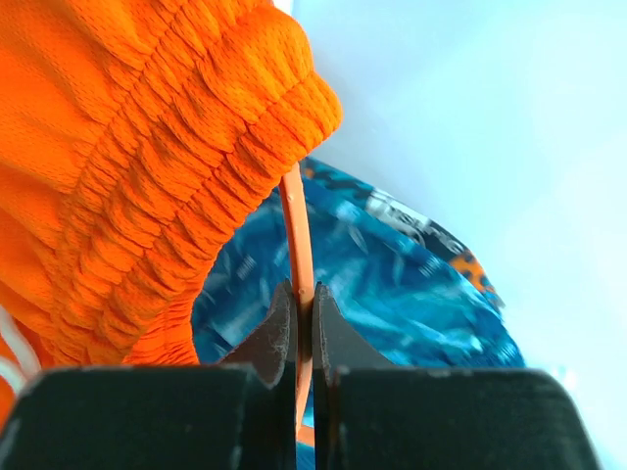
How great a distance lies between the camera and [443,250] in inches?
17.58

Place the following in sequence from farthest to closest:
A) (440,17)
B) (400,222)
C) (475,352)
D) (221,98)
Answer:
(440,17) → (400,222) → (475,352) → (221,98)

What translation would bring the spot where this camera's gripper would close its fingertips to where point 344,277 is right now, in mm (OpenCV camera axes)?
(31, 16, 194)

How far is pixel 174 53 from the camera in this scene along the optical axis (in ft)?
0.328

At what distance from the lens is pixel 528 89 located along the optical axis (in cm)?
59.0

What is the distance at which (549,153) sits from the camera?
0.594 metres

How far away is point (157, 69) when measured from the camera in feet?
0.333

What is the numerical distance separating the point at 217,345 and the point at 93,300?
29.9 centimetres

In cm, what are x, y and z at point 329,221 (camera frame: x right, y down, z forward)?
(1.8, -1.4, 38.3)

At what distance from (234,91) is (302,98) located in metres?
0.018

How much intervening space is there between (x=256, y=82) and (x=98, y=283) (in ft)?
0.253

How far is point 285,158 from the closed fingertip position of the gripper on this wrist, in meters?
0.062

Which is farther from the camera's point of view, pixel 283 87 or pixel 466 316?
pixel 466 316

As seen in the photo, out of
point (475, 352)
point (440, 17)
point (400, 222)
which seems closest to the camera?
point (475, 352)

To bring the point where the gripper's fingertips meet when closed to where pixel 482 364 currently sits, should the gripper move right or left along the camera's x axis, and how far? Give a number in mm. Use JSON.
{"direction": "right", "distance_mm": 17}

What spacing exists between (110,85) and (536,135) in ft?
2.132

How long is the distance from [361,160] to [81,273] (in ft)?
2.117

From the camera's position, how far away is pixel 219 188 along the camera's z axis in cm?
10.9

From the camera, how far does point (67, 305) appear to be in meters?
0.122

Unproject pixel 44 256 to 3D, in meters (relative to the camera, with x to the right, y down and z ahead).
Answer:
(-0.086, 0.006, 0.123)

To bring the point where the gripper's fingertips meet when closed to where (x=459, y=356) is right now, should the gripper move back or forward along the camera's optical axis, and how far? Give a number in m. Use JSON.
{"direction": "forward", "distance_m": 0.175}

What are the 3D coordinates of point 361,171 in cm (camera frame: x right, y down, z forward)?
(9.3, -12.1, 72.5)

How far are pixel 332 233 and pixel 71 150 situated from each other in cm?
28.3

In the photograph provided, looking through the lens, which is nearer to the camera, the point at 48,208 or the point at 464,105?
the point at 48,208

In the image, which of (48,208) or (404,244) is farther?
(404,244)

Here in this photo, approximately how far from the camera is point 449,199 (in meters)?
0.670

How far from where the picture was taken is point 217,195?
109 millimetres
